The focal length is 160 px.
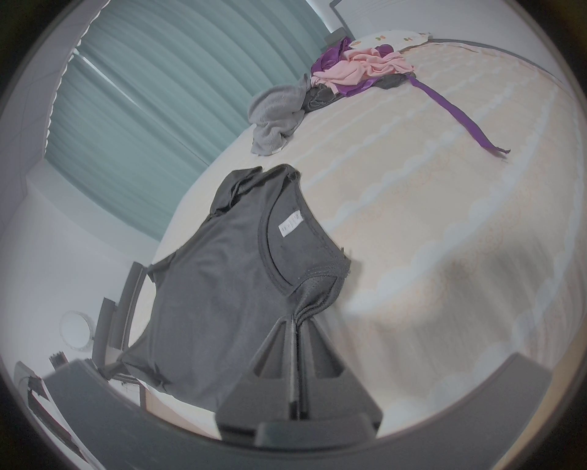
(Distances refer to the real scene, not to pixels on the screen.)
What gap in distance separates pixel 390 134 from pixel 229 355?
1.012 feet

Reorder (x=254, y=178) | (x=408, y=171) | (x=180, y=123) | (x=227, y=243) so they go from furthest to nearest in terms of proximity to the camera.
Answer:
(x=180, y=123) → (x=254, y=178) → (x=227, y=243) → (x=408, y=171)

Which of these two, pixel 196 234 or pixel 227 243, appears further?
pixel 196 234

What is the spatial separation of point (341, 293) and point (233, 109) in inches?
64.94

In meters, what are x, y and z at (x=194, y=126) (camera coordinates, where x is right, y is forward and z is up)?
(-0.921, 1.146, 1.015)

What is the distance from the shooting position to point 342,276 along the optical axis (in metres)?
0.109

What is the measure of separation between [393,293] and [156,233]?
2.863 metres

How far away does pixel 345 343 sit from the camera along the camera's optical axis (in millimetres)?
90

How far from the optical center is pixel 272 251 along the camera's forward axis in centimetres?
17.0

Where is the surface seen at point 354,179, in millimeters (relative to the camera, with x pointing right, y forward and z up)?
(65, 157, 59)

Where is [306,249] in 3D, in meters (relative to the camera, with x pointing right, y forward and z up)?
(0.012, 0.143, -0.013)

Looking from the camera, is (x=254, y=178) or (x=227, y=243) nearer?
(x=227, y=243)

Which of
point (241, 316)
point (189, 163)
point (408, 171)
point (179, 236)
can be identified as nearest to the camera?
point (408, 171)

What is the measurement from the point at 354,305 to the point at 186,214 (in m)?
0.796

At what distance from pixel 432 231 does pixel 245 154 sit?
21.88 inches

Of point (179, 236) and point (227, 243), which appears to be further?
point (179, 236)

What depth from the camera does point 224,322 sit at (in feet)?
0.520

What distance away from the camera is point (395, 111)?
17.1 cm

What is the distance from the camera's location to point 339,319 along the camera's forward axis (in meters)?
0.101

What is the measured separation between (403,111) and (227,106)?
153.3cm

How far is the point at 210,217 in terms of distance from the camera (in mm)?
348

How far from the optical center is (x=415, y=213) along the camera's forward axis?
0.335 feet

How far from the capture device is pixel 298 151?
10.58 inches
